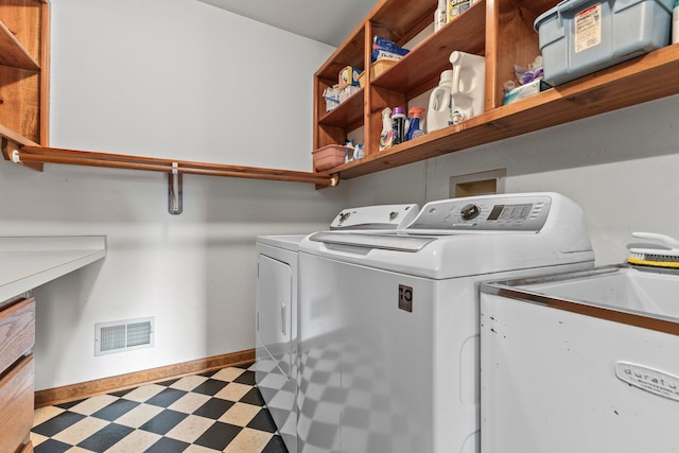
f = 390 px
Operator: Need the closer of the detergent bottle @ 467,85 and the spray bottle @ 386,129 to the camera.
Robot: detergent bottle
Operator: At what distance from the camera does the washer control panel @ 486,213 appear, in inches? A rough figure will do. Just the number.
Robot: 53
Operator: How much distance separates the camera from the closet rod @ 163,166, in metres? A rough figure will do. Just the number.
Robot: 2.14
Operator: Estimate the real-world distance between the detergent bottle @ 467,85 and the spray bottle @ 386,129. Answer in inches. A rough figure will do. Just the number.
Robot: 22
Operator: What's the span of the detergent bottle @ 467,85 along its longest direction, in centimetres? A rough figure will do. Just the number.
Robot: 27
